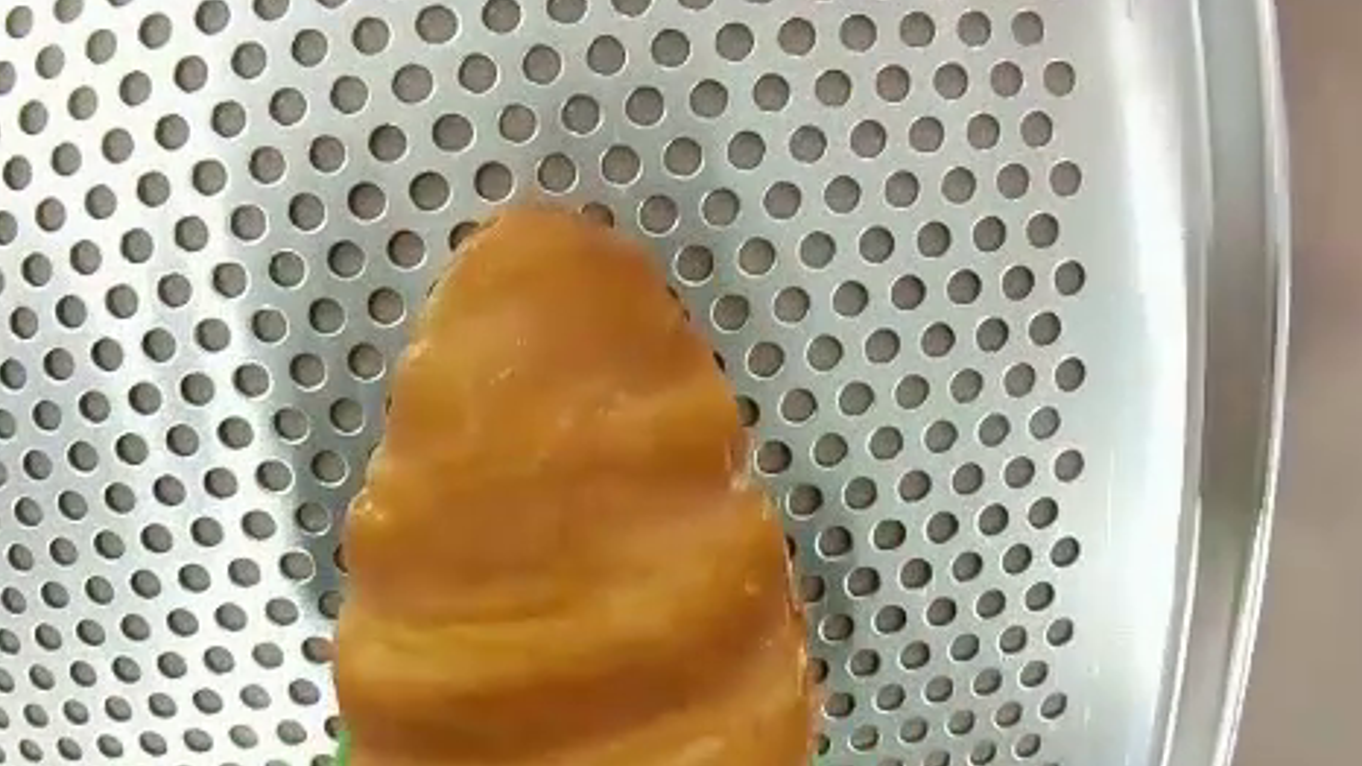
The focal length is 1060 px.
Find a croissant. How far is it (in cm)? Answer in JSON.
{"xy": [568, 650], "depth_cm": 10.6}
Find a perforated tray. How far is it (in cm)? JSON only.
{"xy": [62, 168], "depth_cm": 13.1}
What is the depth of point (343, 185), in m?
0.132
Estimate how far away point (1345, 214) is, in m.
0.132
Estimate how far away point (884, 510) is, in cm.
14.7
